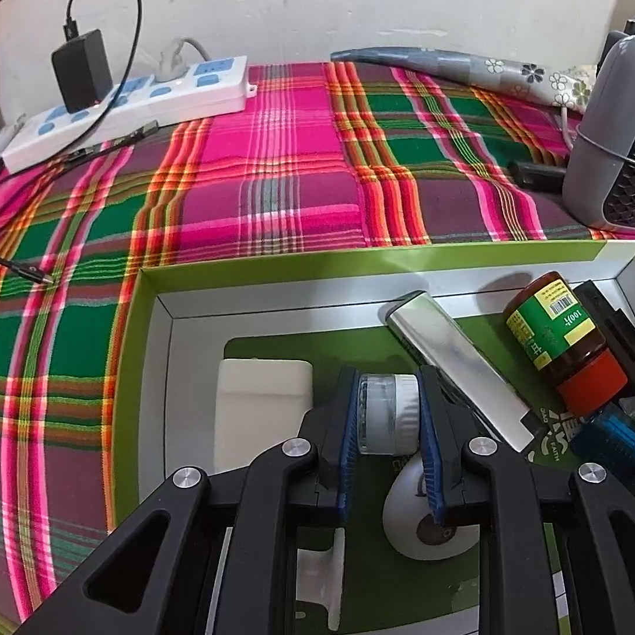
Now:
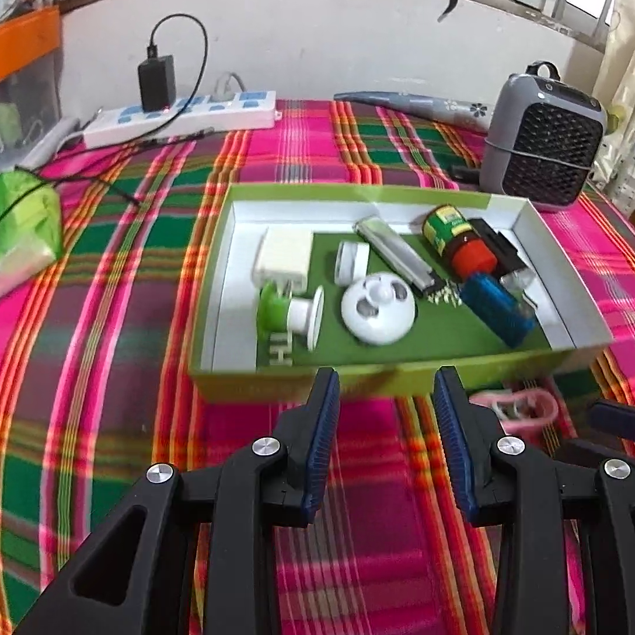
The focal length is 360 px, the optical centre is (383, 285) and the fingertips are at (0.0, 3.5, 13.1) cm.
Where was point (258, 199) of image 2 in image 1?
[203, 287]
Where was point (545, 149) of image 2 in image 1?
out of view
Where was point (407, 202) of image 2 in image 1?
[475, 266]
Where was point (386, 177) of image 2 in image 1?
[424, 195]
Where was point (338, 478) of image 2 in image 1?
out of view
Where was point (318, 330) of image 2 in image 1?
[341, 586]
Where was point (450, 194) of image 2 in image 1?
[542, 242]
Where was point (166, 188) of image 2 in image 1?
[81, 242]
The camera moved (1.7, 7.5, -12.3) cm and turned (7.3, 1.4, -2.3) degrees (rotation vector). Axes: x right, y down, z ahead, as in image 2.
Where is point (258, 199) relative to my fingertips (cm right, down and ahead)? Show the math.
Same point in image 1: (203, 287)
Lens distortion: large, but it mostly cancels out here
With the camera's turn undone = (203, 287) rotated by (-7.3, -1.4, 2.3) degrees = (190, 326)
Parallax in y = 326 - 199 = 127 px
Pixels from centre = 326 - 285 = 41 px
Depth = (focal length * move down - pixels from centre * move ahead) / parallax = (360 * 7.5 - 41 * (-12.3)) / 127 = (2700 - (-504.3)) / 127 = 3204.3 / 127 = 25.2 cm
Right of the camera ≈ -9.3 cm
Down from the camera ≈ -6.4 cm
From the fingertips = (right, down, depth) - fingertips = (-9.3, -6.4, 25.2) - (0.0, 3.5, 13.1) = (-9.3, -9.9, 12.1) cm
Between the fingers? no
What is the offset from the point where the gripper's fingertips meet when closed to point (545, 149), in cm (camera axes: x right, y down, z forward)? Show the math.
Same point in image 1: out of view, so can't triangulate
Estimated depth ≈ 28.6 cm
Right of the camera ≈ 14.7 cm
Down from the camera ≈ -12.3 cm
From the fingertips = (right, down, depth) - fingertips = (14.7, -12.3, 28.6) - (0.0, 3.5, 13.1) = (14.7, -15.8, 15.5) cm
Between the fingers? no
